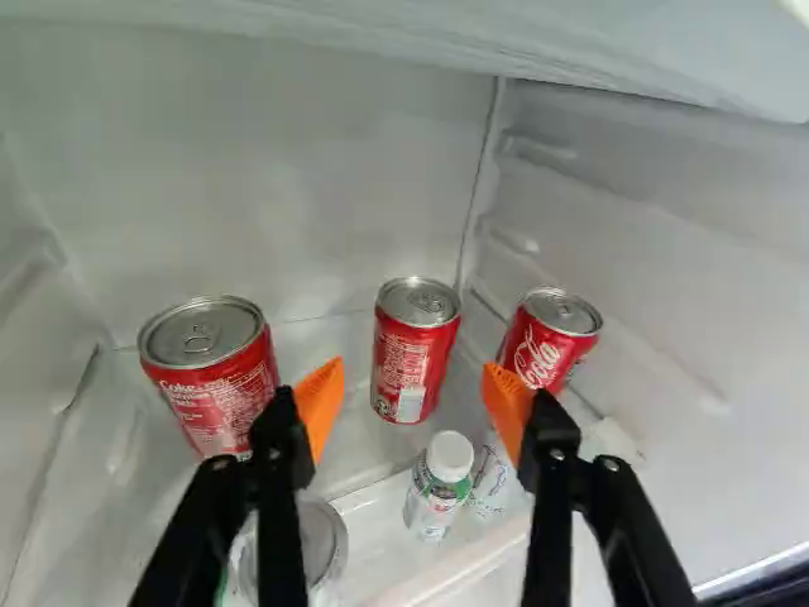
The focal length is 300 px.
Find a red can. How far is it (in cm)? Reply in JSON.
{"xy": [415, 354], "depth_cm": 18.9}
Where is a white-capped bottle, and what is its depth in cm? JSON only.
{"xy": [437, 490], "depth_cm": 25.8}
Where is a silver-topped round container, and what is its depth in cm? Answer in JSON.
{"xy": [315, 545], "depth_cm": 18.2}
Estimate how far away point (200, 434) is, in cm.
15.8
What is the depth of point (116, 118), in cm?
19.5
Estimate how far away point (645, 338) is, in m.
0.22
